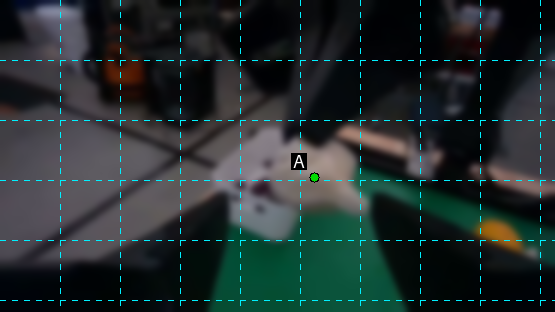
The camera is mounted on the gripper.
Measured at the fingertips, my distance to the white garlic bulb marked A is 14 millimetres.
